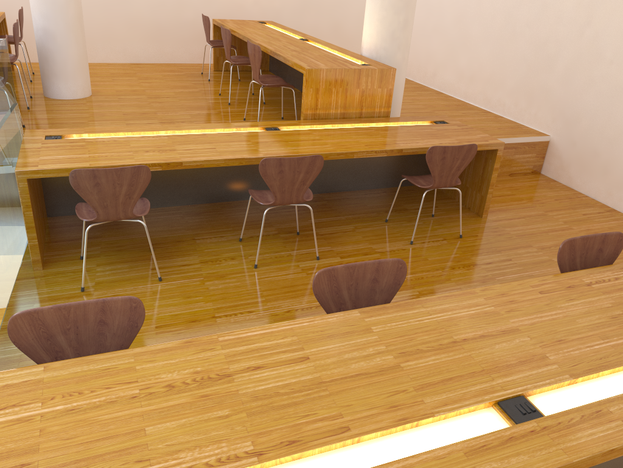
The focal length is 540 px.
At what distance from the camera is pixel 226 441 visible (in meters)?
1.33

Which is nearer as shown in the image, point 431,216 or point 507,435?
point 507,435

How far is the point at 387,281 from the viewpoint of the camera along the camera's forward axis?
6.78 ft

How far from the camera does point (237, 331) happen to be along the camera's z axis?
1.73 m

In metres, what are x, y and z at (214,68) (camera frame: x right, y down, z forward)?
(-1.22, -2.08, 6.78)

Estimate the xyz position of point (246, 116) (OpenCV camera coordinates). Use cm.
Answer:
(-60, -108, 497)

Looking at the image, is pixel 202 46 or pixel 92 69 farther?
pixel 202 46

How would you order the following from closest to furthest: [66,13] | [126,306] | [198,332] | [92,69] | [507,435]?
[507,435], [126,306], [198,332], [66,13], [92,69]

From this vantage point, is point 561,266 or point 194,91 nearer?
point 561,266

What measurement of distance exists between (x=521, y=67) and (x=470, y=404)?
15.5 feet

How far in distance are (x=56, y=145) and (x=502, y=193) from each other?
352 cm

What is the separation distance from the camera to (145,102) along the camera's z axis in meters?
5.17

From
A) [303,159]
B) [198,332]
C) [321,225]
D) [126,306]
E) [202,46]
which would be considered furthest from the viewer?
[202,46]

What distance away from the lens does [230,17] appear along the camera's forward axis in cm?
707

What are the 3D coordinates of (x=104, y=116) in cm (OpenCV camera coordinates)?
(-178, -101, 464)

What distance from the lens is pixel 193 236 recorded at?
3.59m

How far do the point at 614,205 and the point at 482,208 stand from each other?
1300 millimetres

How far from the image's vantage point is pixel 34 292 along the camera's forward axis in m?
2.88

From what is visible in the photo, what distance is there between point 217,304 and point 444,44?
4.92 m

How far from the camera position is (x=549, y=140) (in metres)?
5.12

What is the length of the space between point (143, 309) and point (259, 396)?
51 centimetres

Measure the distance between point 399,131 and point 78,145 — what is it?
2.19 metres

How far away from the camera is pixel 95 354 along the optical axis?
5.19ft
